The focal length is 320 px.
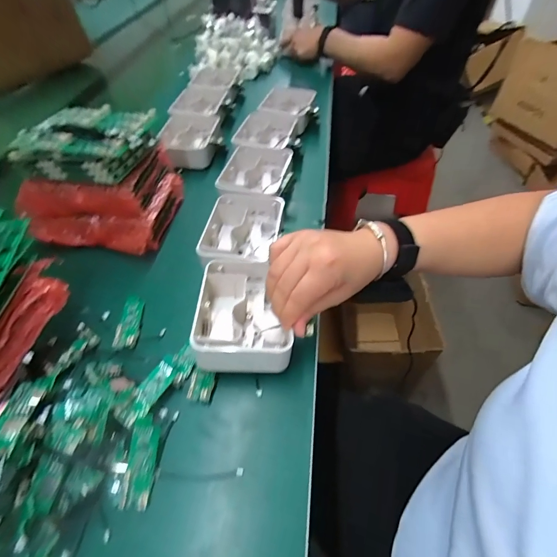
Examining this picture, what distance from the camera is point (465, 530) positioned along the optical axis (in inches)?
9.36

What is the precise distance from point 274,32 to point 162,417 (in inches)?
46.03

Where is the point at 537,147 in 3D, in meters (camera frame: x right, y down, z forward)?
(1.160, -0.586, 1.417)

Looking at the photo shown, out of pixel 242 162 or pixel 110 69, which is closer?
pixel 242 162

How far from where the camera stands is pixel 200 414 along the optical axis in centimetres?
31.3

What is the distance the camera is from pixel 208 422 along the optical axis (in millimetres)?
308

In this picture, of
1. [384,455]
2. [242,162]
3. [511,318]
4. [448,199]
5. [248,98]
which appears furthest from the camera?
[448,199]

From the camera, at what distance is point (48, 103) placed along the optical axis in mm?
1031

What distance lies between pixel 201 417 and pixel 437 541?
269mm

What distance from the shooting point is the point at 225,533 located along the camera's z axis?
0.850 ft

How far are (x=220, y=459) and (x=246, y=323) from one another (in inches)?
5.28

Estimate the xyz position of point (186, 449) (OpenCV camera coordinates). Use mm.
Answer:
(-85, 158, 292)

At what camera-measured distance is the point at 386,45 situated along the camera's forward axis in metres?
0.70

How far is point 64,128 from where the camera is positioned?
1.317ft

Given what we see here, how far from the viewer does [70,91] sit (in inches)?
41.10

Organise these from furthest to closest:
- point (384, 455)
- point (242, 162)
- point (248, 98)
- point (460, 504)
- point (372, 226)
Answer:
point (248, 98) > point (242, 162) > point (384, 455) > point (372, 226) > point (460, 504)

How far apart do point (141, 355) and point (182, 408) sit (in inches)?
2.83

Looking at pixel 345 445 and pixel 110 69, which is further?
pixel 110 69

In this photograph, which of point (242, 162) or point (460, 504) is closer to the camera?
point (460, 504)

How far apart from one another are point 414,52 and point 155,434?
0.89 m

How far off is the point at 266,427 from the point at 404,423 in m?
0.29

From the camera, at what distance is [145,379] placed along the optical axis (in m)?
0.32

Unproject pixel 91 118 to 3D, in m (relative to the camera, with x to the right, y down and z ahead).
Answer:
(-0.252, -0.215, 0.426)
